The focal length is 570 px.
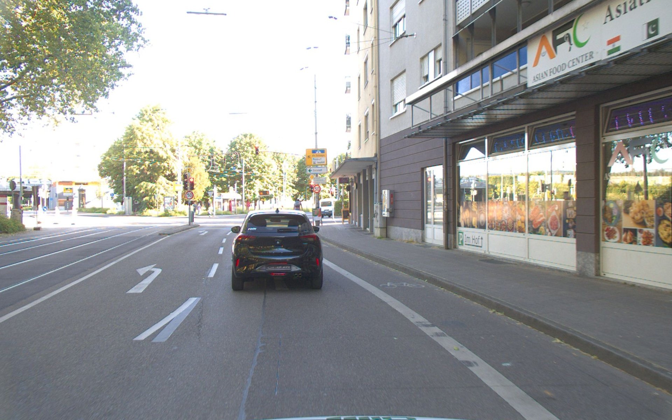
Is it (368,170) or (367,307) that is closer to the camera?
(367,307)

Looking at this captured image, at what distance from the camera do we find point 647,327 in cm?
647

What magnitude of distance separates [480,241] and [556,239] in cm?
353

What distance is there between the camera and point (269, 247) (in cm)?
976

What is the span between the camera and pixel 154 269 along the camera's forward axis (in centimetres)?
1378

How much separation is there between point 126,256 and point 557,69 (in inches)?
526

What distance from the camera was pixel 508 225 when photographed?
1369 centimetres

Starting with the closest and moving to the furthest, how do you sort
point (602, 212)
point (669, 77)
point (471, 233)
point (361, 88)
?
1. point (669, 77)
2. point (602, 212)
3. point (471, 233)
4. point (361, 88)

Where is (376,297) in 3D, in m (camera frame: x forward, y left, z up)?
(9.67, -0.59, -1.48)

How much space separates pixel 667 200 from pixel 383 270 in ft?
22.0

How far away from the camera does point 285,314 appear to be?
8.09 meters

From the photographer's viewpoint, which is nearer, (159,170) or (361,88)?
(361,88)

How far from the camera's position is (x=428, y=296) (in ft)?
32.1

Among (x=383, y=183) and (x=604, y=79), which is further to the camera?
(x=383, y=183)

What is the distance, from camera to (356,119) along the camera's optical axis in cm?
3568

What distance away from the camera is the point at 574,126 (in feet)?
39.8

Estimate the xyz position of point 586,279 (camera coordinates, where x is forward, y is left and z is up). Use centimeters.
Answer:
(1002, -433, -124)

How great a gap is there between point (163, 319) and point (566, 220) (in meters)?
7.93

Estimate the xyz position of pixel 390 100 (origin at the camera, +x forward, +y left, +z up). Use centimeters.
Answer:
(2271, -199, 407)

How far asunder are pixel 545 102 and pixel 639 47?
131 inches

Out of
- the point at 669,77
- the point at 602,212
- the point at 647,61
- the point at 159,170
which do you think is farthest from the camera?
the point at 159,170

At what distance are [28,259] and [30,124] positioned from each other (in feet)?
99.0

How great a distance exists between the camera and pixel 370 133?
91.3 feet
